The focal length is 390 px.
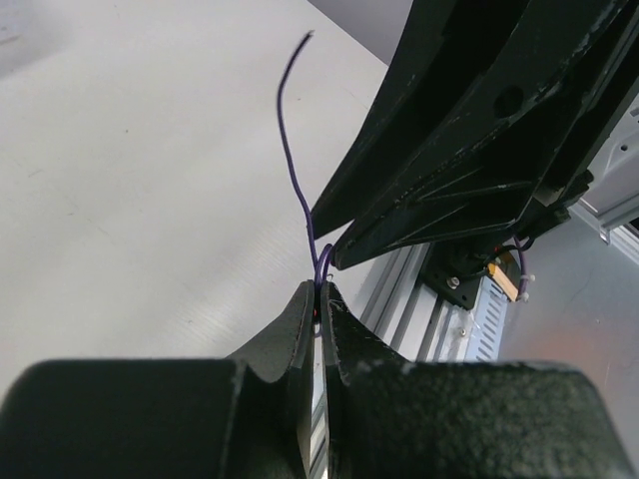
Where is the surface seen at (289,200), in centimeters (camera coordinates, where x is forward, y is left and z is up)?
(39.4, 3.3, 4.6)

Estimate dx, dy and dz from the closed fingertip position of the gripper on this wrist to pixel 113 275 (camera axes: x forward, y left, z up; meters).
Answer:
(0.133, 0.150, -0.005)

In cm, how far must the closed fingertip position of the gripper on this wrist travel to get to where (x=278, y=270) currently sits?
20.1

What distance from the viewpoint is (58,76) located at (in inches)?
13.63

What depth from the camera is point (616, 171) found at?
633 millimetres

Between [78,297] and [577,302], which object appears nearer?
[78,297]

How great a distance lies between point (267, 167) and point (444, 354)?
0.848ft

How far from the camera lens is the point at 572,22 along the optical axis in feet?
0.33

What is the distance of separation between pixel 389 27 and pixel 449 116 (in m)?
0.62

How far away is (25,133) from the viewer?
30.6cm

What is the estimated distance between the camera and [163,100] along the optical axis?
386 millimetres

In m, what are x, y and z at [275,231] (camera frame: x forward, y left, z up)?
(0.367, 0.044, 0.014)

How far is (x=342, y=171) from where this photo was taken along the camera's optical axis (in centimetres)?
14.9

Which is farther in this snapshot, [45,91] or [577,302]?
[577,302]

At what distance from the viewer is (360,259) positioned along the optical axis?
0.15 meters

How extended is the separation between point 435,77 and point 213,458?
13.1cm

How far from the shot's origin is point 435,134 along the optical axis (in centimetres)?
12.7

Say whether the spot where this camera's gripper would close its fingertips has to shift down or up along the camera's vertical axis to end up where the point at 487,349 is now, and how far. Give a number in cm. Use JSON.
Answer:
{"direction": "down", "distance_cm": 9.3}

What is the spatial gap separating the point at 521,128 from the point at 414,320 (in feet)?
0.92

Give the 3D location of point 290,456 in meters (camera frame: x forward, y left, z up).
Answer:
(0.064, 0.005, -0.035)

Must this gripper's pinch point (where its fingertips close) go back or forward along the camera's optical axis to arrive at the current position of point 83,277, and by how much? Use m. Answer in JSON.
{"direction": "forward", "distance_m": 0.124}

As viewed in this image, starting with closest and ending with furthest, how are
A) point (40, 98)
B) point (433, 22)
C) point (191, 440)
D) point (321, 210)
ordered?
point (191, 440) → point (433, 22) → point (321, 210) → point (40, 98)

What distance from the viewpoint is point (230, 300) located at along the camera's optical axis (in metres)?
0.31

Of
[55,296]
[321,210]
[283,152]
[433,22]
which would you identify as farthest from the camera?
[283,152]

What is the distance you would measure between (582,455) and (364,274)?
36.4 cm

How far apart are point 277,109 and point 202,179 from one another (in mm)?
146

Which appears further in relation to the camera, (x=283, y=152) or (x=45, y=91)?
(x=283, y=152)
